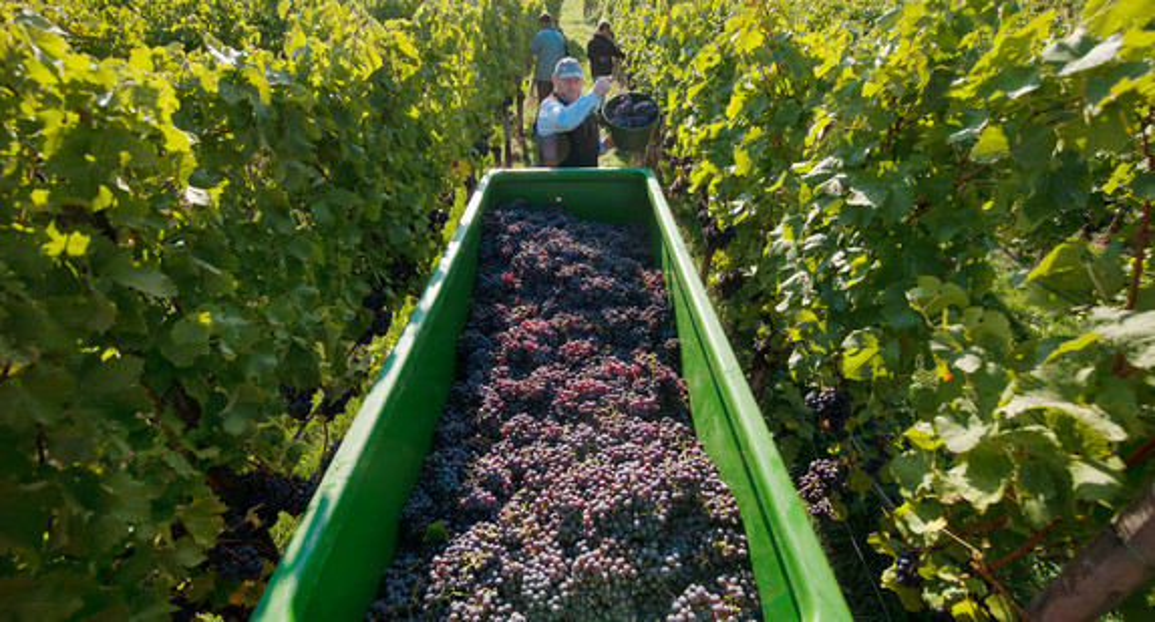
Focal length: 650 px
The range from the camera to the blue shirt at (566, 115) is 16 feet.
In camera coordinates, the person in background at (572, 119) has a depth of 16 feet.
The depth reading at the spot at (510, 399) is 8 feet.
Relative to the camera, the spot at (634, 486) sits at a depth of 7 feet.
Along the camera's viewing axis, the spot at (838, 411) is 8 feet out.
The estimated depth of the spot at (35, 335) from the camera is 4 feet.
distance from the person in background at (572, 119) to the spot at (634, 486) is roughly 11 feet
